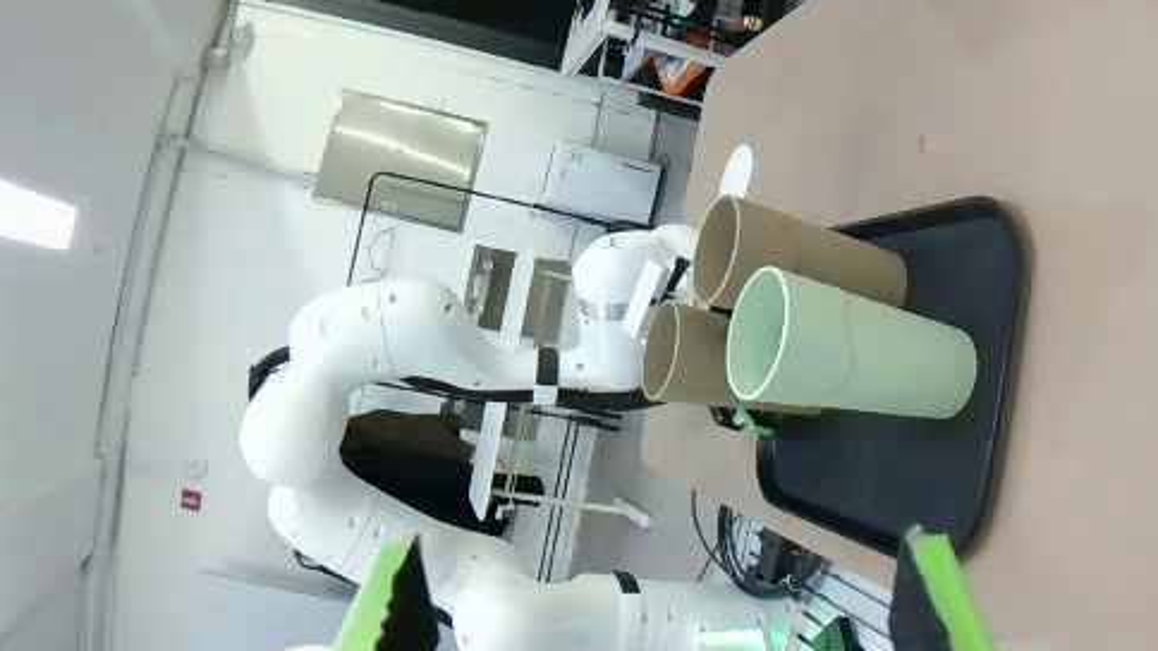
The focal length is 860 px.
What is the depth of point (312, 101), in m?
4.269
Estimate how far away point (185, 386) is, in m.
4.002
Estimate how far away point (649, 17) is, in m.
3.191
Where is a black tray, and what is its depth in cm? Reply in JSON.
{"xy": [867, 477], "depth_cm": 66.6}
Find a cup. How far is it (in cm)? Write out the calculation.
Location: (809, 345)
Endpoints: (848, 409), (856, 297)
Apparent span = √((856 - 848)² + (409 - 297)²) = 112 px
True span ≈ 7.3 cm
Distance = focal length × true span / apparent span = 860 × 7.3 / 112 = 56.1 cm
